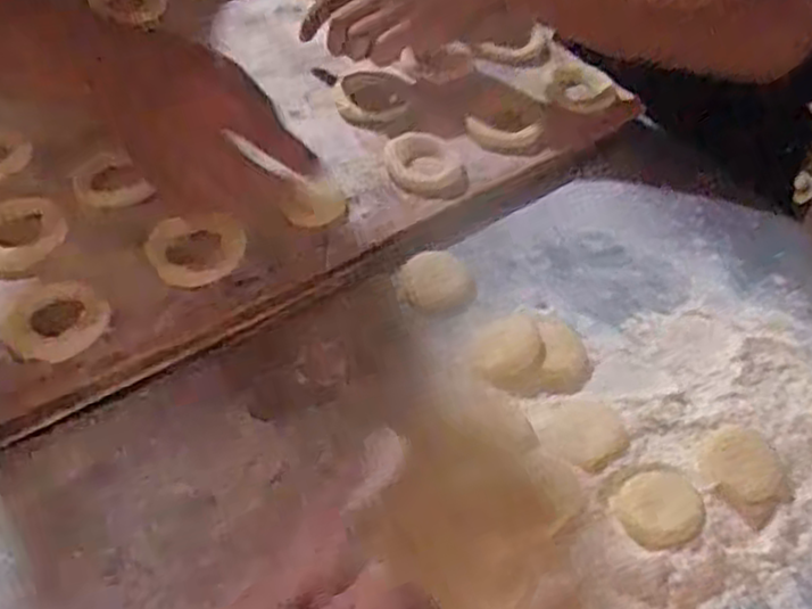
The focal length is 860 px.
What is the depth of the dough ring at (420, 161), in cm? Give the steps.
Edges: (384, 165), (464, 165)
True span ≈ 6.2 cm
Span in the image = 464 - 384 = 80 px
Depth = focal length · true span / span in the image = 860 · 6.2 / 80 = 66.7 cm
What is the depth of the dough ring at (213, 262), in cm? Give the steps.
Edges: (144, 250), (246, 250)
True span ≈ 6.8 cm
Span in the image = 246 - 144 = 102 px
Depth = focal length · true span / span in the image = 860 · 6.8 / 102 = 57.3 cm
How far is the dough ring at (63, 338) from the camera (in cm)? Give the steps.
Edges: (1, 322), (111, 322)
True span ≈ 6.9 cm
Span in the image = 111 - 1 = 110 px
Depth = focal length · true span / span in the image = 860 · 6.9 / 110 = 53.9 cm
